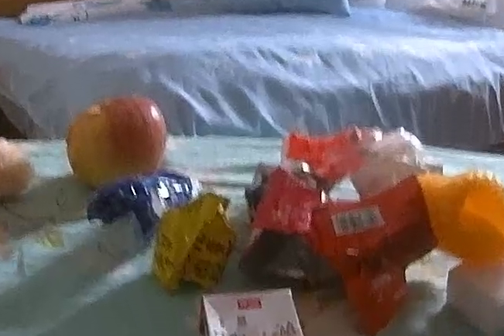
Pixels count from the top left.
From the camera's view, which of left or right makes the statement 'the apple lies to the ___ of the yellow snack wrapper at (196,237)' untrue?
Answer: Right
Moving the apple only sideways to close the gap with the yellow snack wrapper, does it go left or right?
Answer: Right
